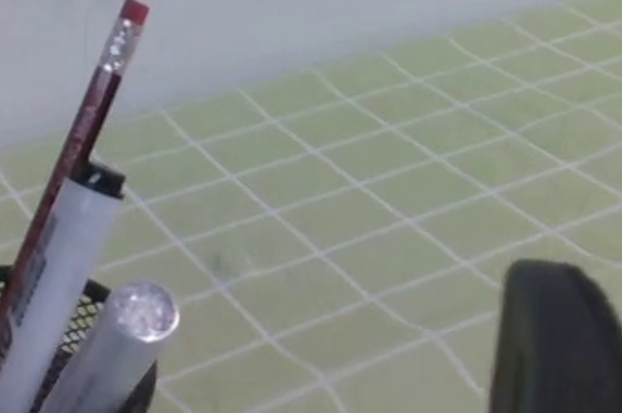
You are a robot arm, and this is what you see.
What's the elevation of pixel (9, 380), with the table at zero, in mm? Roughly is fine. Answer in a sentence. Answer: It's 89 millimetres up.
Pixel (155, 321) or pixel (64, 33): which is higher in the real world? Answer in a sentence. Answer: It's pixel (155, 321).
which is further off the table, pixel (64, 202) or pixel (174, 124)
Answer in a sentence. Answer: It's pixel (64, 202).
